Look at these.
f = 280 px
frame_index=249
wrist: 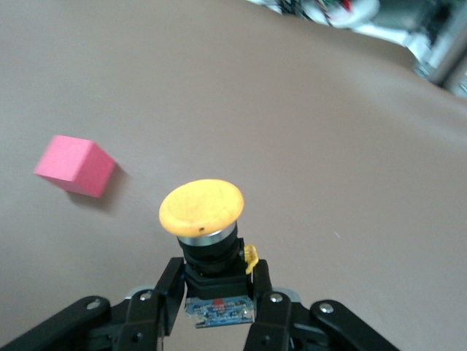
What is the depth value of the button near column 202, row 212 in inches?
Roughly 4.6in.
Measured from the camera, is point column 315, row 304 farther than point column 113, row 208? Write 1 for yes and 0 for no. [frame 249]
0
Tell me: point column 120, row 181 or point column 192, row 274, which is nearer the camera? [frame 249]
Point column 192, row 274 is closer to the camera.
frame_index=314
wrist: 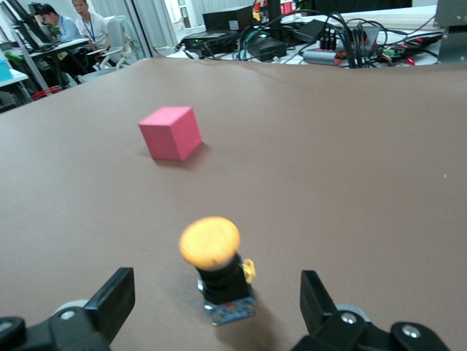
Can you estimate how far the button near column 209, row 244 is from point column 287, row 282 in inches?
Somewhere around 3.5in.
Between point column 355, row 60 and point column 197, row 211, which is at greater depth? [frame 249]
Point column 355, row 60, it's more distant.
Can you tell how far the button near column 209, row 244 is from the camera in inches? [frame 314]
Close to 6.7in.
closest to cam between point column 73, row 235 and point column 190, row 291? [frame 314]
Point column 190, row 291 is nearer.
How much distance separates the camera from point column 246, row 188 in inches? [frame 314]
13.2in from the camera.
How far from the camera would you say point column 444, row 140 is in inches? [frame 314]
13.2in, roughly.
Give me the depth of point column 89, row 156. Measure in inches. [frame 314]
Roughly 19.5in.
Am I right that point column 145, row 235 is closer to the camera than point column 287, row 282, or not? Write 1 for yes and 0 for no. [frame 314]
0
